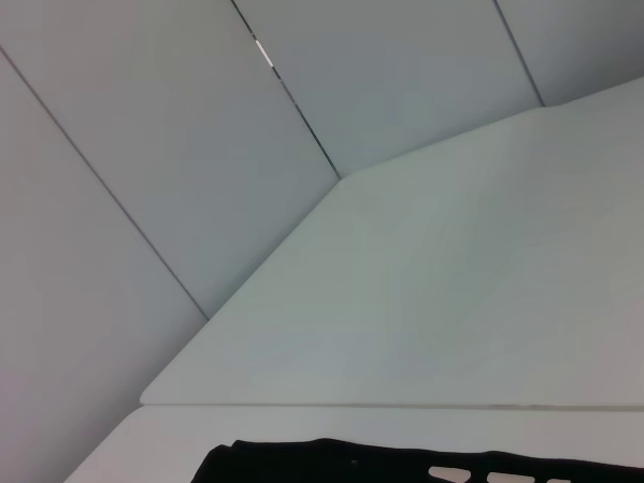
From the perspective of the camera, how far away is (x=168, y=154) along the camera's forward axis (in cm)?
99.1

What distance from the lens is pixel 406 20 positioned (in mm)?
983

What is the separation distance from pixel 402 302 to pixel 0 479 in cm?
54.3

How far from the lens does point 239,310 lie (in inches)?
37.12

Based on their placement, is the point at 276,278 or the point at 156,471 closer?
the point at 156,471

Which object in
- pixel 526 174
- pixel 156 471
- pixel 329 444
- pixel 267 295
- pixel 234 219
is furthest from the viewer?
pixel 234 219

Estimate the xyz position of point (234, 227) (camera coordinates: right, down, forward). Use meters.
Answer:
(-0.142, -0.023, 1.060)

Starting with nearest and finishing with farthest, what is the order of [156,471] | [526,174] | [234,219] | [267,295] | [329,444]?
[329,444] < [156,471] < [526,174] < [267,295] < [234,219]

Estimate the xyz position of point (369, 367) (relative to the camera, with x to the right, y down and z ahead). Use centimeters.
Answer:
(4.5, 11.9, 61.6)

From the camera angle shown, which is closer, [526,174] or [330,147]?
[526,174]

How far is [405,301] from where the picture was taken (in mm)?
685

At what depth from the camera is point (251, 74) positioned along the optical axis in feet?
3.65

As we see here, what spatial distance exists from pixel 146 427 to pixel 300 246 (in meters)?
0.37

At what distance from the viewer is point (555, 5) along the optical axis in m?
0.88

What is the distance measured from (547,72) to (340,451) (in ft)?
2.14

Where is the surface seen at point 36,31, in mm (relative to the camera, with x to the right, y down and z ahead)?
(-377, -277, 872)

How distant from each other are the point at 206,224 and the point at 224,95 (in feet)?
0.71

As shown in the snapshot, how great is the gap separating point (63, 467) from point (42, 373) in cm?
12.6

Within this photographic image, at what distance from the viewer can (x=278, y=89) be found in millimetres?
1151

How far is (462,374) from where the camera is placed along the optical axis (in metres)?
0.53

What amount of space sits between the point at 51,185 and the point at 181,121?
228 millimetres

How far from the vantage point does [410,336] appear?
622 millimetres
